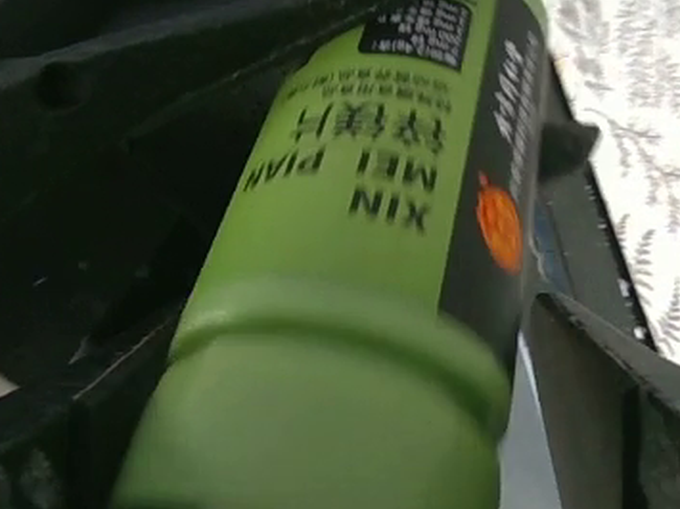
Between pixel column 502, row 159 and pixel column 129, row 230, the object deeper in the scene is pixel column 129, row 230.
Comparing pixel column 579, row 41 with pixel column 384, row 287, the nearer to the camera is pixel column 384, row 287.
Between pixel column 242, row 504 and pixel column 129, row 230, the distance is ninety-eight millimetres.
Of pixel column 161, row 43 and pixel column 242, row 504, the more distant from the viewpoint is pixel column 161, row 43.
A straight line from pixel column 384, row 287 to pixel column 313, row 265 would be ten millimetres long.
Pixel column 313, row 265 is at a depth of ninety-five millimetres.
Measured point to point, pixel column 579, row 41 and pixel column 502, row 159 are three hundred forty-five millimetres apart.
